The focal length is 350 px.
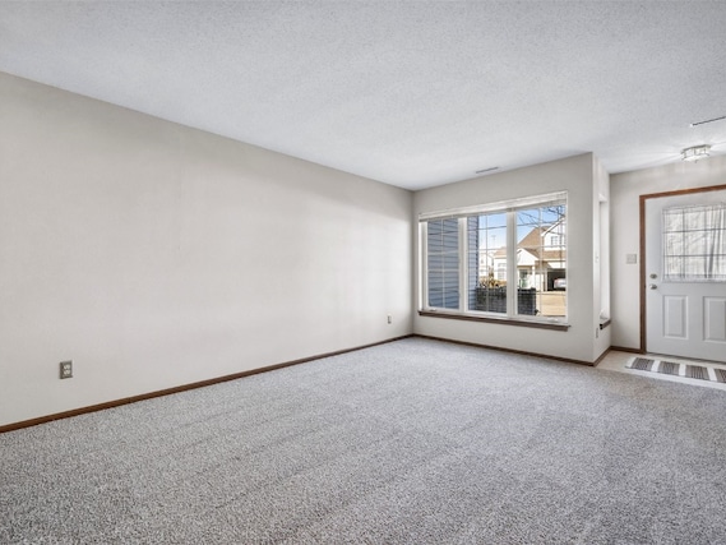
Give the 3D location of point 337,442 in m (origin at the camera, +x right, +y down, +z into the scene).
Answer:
(-0.16, 1.10, 2.29)

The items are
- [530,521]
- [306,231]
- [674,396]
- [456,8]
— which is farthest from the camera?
[306,231]

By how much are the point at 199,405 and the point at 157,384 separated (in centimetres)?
53

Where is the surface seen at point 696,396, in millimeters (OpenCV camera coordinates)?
(2882, 1071, 3063)

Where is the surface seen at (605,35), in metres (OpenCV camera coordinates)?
(1.39, -1.36, 2.03)

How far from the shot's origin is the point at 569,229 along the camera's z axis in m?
4.22

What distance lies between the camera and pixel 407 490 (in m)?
1.77

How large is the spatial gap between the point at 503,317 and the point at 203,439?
3961 mm

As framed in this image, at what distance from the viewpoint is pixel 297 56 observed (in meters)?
2.26

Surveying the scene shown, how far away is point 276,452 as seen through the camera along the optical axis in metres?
2.17

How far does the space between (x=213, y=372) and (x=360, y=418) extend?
1.69 metres

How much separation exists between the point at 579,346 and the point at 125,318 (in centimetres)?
470

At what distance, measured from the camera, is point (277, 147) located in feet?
12.8

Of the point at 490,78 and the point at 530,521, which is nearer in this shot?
the point at 530,521

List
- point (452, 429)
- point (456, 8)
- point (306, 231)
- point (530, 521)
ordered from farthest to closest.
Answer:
point (306, 231), point (452, 429), point (456, 8), point (530, 521)

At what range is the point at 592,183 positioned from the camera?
4030mm

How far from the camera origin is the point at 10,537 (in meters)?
1.47

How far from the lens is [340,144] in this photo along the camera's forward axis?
381 cm

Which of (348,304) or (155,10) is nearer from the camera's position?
(155,10)

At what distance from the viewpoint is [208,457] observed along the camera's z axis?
2107 millimetres

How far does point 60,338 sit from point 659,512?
3.82m

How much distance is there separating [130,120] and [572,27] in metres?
3.32

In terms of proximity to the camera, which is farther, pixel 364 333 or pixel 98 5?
pixel 364 333
